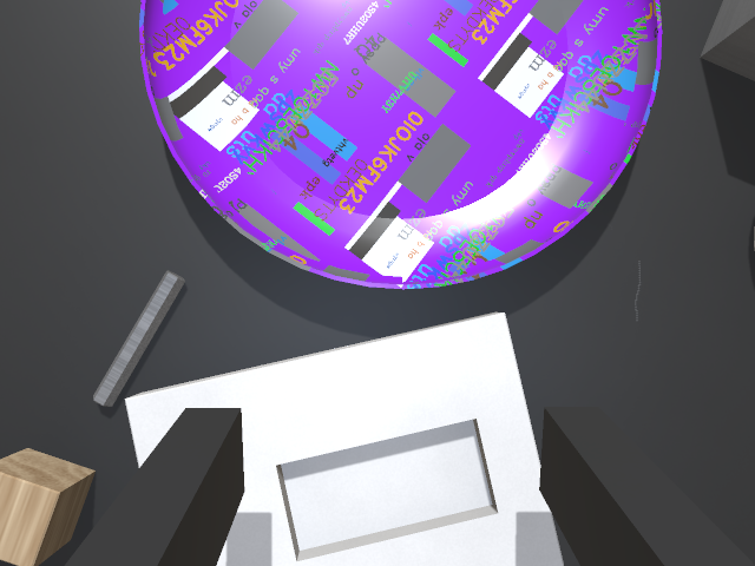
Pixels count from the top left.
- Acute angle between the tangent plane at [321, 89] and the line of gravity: 90 deg
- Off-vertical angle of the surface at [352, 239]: 67 deg
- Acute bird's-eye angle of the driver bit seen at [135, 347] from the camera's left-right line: 61 deg
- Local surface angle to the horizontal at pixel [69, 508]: 90 deg
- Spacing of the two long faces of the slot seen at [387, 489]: 3.0 cm
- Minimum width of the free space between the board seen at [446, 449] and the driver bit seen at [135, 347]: 0.5 cm
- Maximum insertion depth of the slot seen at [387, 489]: 0.8 cm
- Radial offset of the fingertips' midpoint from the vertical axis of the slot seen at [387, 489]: 2.2 cm
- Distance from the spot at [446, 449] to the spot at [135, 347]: 10.6 cm
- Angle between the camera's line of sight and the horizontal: 87 deg
